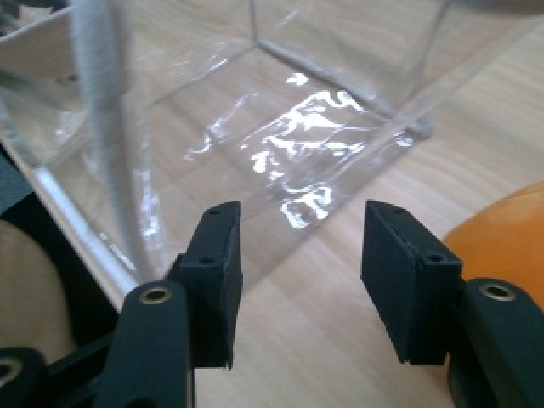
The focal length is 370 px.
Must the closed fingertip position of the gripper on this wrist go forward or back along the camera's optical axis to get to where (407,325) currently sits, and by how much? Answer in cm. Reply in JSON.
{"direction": "back", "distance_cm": 3.6}

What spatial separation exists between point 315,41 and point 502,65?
0.580ft

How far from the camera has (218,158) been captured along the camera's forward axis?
296mm

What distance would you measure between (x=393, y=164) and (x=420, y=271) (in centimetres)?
22.4

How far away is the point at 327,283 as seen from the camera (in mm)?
234

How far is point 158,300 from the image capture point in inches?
2.74

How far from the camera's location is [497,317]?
0.062m

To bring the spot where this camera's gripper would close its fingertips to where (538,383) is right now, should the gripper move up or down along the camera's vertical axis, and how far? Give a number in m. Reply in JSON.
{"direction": "down", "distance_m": 0.017}

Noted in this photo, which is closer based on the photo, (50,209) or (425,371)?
(425,371)

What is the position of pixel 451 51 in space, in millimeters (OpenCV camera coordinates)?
(173, -147, 354)

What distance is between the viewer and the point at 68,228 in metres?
0.267

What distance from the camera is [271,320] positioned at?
0.731ft

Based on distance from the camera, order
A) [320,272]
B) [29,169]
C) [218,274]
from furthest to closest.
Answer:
[29,169] → [320,272] → [218,274]

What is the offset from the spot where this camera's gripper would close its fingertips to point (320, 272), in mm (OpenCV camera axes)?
(22, 38, 125)

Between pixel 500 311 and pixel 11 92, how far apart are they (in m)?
0.435

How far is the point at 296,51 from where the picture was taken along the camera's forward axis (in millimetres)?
368

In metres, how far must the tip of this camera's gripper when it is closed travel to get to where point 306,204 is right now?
0.156

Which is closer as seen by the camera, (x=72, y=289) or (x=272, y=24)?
(x=72, y=289)

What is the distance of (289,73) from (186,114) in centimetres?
10.6

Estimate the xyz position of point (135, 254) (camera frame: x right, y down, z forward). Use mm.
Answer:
(-92, 34, 249)

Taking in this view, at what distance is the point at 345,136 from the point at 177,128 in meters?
0.143

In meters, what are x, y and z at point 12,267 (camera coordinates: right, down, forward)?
(-0.182, 0.045, 0.258)

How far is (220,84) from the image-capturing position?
1.140 ft

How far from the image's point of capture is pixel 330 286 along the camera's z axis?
0.763 ft

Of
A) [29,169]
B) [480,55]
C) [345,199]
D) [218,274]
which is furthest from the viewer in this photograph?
[480,55]

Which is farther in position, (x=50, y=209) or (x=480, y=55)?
(x=480, y=55)

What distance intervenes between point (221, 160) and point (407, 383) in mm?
198
